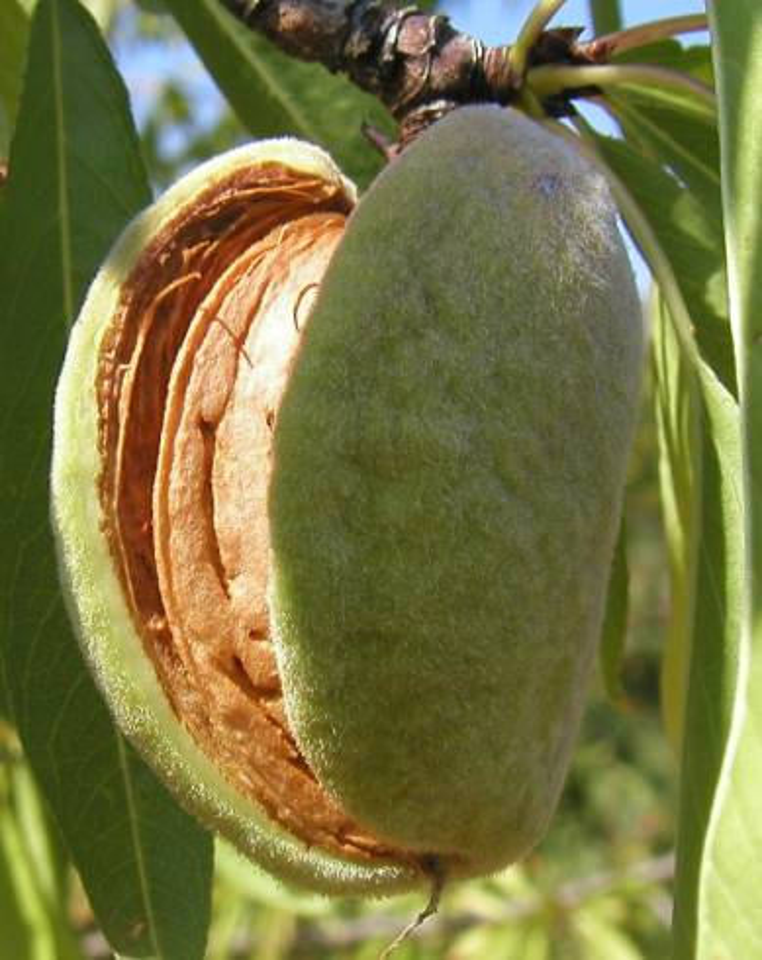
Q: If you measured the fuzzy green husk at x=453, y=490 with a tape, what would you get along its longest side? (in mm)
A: 42
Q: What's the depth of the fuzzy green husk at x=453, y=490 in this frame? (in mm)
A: 141
